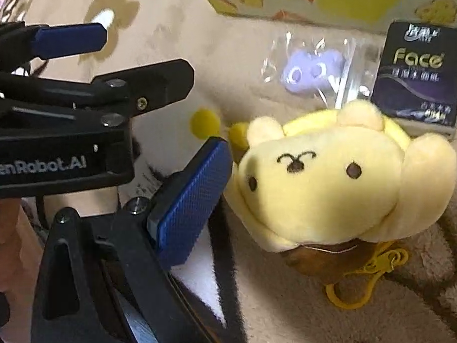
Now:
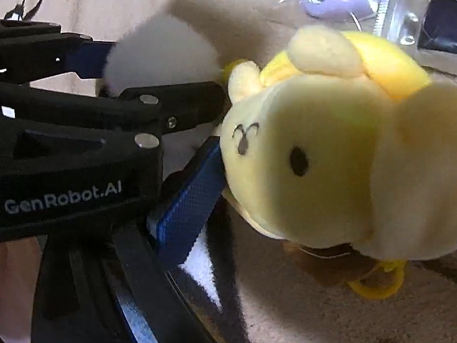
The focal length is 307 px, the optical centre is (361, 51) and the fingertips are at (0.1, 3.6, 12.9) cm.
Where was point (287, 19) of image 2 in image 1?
[272, 94]
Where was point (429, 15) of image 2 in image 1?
[374, 90]
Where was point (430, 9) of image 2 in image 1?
[375, 86]
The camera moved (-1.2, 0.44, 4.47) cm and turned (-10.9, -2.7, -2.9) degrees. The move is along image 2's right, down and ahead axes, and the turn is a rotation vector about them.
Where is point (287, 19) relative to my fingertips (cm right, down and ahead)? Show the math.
In image 1: (272, 94)
Lens distortion: too large to triangulate
Depth ≈ 14.6 cm
Right of the camera = (x - centre x) · depth / focal length = (287 - 361) · 14.6 / 307 = -3.5 cm
Down from the camera = (y - centre y) · depth / focal length = (19 - 51) · 14.6 / 307 = -1.5 cm
Offset = (right, down, depth) - fingertips = (-3.5, -1.5, 14.6) - (0.1, 3.6, 12.9) = (-3.6, -5.1, 1.7) cm
Between the fingers? no
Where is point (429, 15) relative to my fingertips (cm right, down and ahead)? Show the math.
In image 1: (374, 90)
Lens distortion: small
Without the rotation = (374, 90) rotated by (10.9, 2.7, 2.9) degrees = (388, 32)
Parallax in x = 388 - 429 = -41 px
Pixels from centre = 388 - 361 = 27 px
Depth = (focal length · move right - pixels from centre · move ahead) / parallax = (307 · (-1.2) - 27 · 4.47) / (-41) = (-368.4 - 120.69) / (-41) = -489.09 / (-41) = 11.9 cm
Right of the camera = (x - centre x) · depth / focal length = (429 - 361) · 11.9 / 307 = 2.6 cm
Down from the camera = (y - centre y) · depth / focal length = (15 - 51) · 11.9 / 307 = -1.4 cm
Offset = (right, down, depth) - fingertips = (2.6, -1.4, 11.9) - (0.1, 3.6, 12.9) = (2.5, -5.0, -1.0) cm
Between the fingers? no
